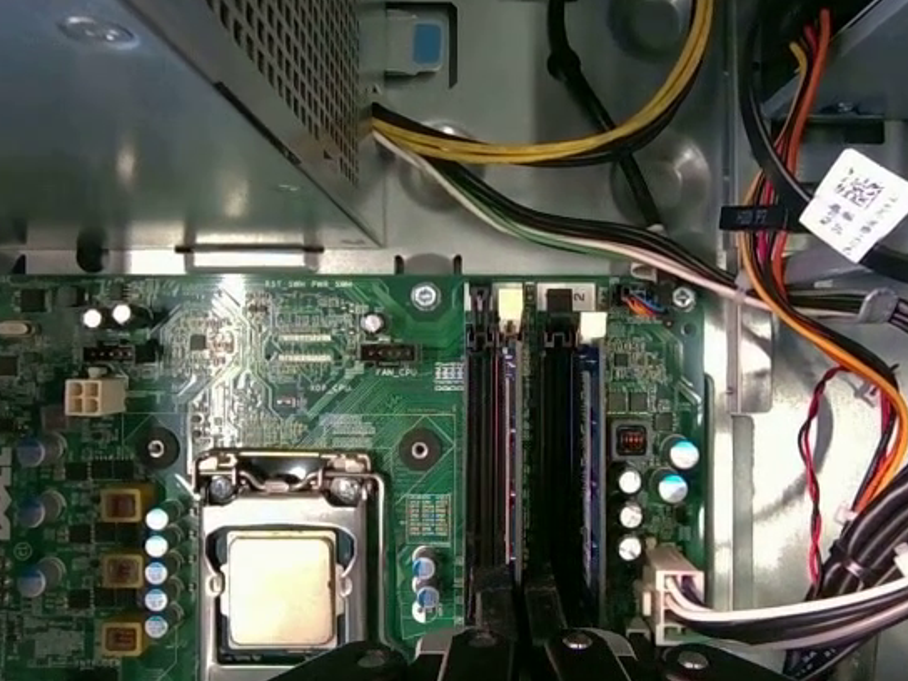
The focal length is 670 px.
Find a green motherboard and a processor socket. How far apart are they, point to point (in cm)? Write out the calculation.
Green motherboard: pixel (124, 411), depth ≈ 18.7 cm
Processor socket: pixel (281, 573), depth ≈ 18.0 cm
Difference across the image ≈ 6.4 cm
Depth difference = 18.7 - 18.0 = 0.7 cm
Total distance = sqrt(difference across the image^2 + depth difference^2) = sqrt(6.4^2 + 0.7^2) = 6.4 cm
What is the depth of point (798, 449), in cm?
18.6
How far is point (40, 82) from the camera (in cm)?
7.2
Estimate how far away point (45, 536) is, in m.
0.187
